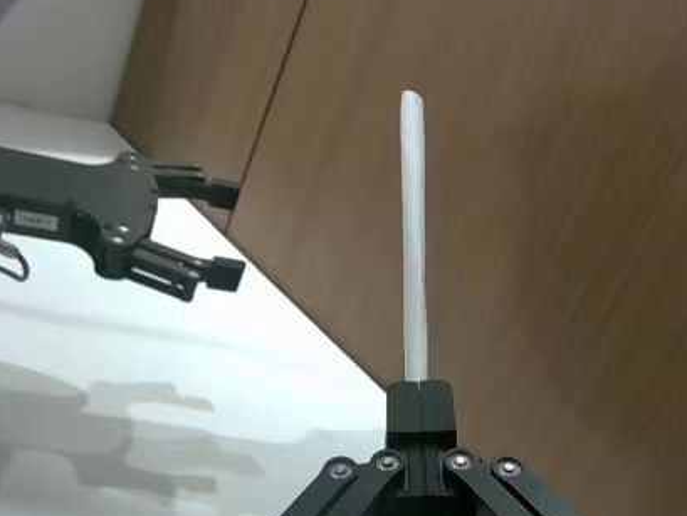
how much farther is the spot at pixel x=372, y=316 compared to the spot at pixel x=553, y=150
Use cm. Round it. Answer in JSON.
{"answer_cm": 14}
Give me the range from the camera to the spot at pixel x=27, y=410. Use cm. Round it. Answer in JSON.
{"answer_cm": 43}
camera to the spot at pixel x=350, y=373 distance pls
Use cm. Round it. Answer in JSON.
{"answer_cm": 62}
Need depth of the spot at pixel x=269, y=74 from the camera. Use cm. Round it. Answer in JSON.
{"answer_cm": 74}
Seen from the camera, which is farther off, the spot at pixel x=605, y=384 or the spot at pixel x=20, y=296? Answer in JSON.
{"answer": "spot at pixel x=20, y=296"}
